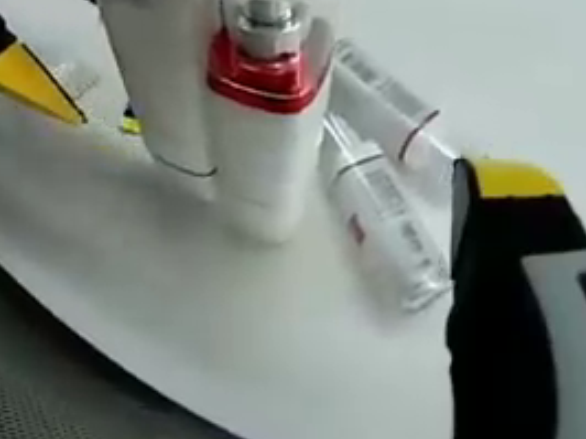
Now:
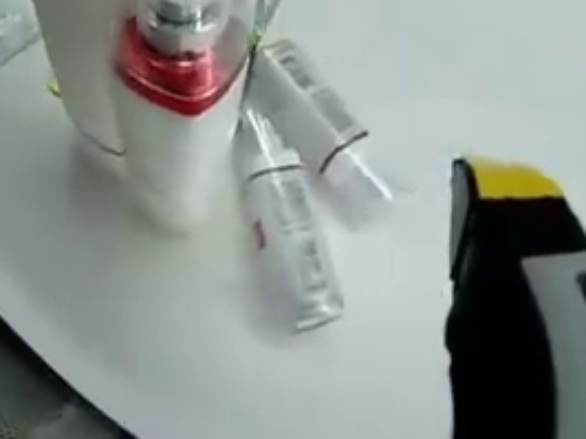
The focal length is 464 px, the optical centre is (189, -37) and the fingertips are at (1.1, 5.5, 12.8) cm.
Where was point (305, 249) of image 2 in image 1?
[404, 232]
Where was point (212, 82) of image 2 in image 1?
[306, 80]
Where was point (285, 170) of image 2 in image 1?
[367, 163]
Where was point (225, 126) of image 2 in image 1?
[317, 123]
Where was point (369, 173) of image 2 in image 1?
[446, 151]
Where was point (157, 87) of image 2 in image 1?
[256, 90]
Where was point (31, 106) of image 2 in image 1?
[102, 146]
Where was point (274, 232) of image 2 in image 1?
[370, 222]
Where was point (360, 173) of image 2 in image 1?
[438, 152]
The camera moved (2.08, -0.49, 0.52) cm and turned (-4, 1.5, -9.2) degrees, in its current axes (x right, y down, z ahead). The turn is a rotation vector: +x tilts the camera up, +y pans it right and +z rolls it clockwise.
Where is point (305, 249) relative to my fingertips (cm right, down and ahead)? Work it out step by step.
In image 1: (404, 232)
Lens distortion: too large to triangulate
Depth by eye ≈ 17.4 cm
Right of the camera ≈ 5.2 cm
Down from the camera ≈ 12.7 cm
Offset = (right, down, depth) - fingertips = (5.2, 12.7, 17.4) - (1.1, 5.5, 12.8) = (4.1, 7.2, 4.6) cm
Would the fingertips close on that exact spot? no
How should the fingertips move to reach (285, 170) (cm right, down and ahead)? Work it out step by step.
In image 1: (367, 163)
Lens distortion: too large to triangulate
Depth by eye ≈ 21.0 cm
Right of the camera ≈ 4.8 cm
Down from the camera ≈ 10.2 cm
Offset = (right, down, depth) - fingertips = (4.8, 10.2, 21.0) - (1.1, 5.5, 12.8) = (3.7, 4.7, 8.2) cm
Would the fingertips close on that exact spot? no
